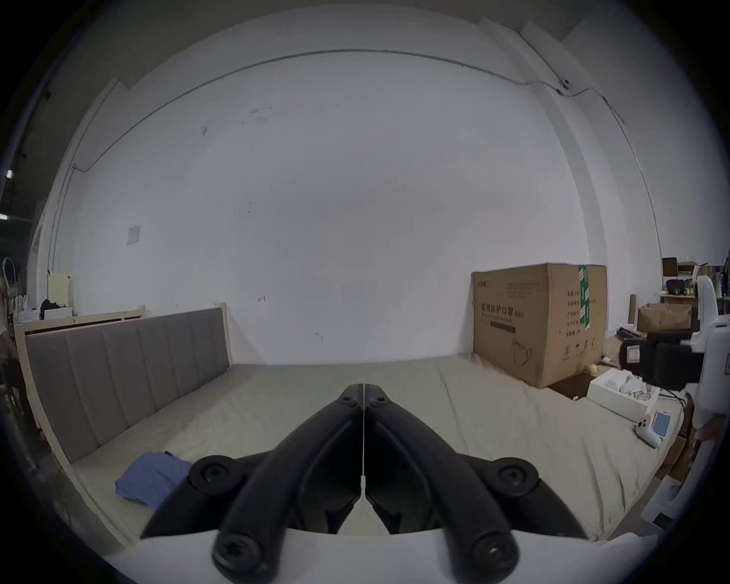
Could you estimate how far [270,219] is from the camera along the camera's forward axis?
1150 mm

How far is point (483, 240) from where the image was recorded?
1202mm

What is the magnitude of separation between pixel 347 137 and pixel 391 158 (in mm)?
321

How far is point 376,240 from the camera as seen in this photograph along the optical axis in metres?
1.179

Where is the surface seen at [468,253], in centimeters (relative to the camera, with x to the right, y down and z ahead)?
(62.8, -24.1, 120.2)

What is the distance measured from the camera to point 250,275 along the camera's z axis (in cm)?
115.2

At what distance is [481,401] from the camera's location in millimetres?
625

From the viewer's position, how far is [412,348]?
3.928ft

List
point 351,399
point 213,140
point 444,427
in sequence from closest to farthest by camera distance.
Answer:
point 351,399
point 444,427
point 213,140

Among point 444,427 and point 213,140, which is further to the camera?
point 213,140

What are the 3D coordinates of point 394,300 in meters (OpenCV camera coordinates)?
(0.159, 0.040, 1.191)

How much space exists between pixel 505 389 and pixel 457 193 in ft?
3.703

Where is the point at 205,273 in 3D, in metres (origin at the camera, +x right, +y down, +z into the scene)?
(-1.019, -0.127, 1.135)

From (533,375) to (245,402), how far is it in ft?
3.752

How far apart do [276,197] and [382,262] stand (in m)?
0.751

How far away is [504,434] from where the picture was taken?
0.424 m

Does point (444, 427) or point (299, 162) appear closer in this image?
point (444, 427)

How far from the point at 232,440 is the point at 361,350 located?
826 millimetres

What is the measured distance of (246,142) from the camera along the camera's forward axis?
3.705ft

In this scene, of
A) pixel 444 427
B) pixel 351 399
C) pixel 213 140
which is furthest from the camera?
pixel 213 140

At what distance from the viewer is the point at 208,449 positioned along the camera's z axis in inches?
15.02

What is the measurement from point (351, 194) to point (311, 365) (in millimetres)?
1002
